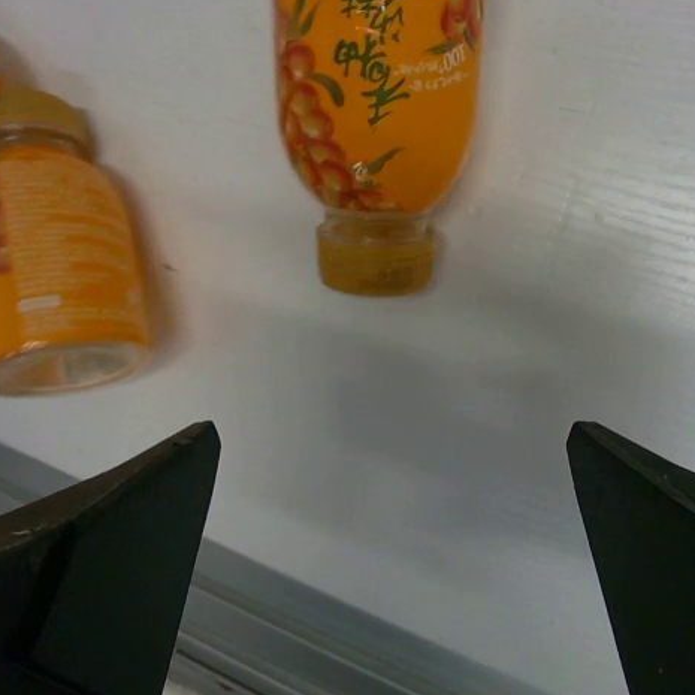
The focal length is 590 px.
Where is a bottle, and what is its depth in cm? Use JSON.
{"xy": [380, 57], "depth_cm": 16.1}
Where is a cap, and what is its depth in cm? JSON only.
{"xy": [21, 108], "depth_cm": 23.2}
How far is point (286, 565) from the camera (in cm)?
25.6
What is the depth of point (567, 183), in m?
0.200
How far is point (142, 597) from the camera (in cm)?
10.7
